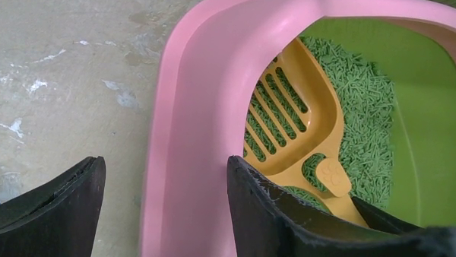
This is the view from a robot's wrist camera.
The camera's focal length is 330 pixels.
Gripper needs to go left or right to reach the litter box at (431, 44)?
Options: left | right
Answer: right
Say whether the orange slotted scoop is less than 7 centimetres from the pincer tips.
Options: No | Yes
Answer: No
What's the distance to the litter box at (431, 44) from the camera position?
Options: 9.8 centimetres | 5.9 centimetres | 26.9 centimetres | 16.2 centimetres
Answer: 26.9 centimetres
